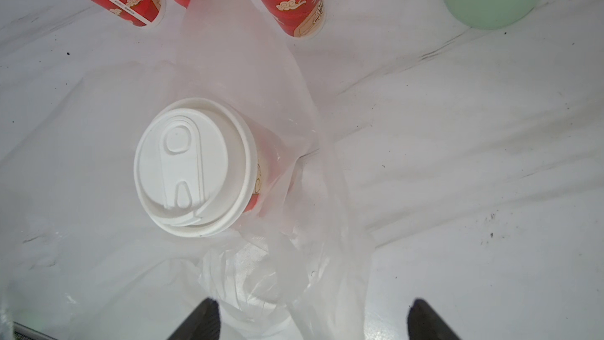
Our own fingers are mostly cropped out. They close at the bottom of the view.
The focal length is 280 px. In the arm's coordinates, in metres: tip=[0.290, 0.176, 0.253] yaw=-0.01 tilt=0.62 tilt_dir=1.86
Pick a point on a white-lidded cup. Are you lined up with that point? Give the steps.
White-lidded cup: pixel (197, 170)
Where the gripper would land if lowered straight down: (355, 231)
Gap right in the picture ≈ -0.088 m
Gap up in the picture ≈ 0.053 m
Picture right, in the arm's axes = (cos(yaw), sin(yaw)) = (cos(-0.01), sin(-0.01)) = (1.000, -0.010)
Picture up, in the arm's axes = (-sin(yaw), cos(yaw)) = (0.010, 1.000)
Move = gap right × picture right + gap up × picture up = -0.088 × (1.000, -0.010) + 0.053 × (0.010, 1.000) = (-0.087, 0.054) m
Goal = tip + move = (0.290, 0.176) + (-0.087, 0.054) = (0.203, 0.230) m
Distance to move = √((-0.087)² + 0.054²) = 0.102 m
Lined up (within 0.02 m)? 0.102 ≥ 0.02, so no
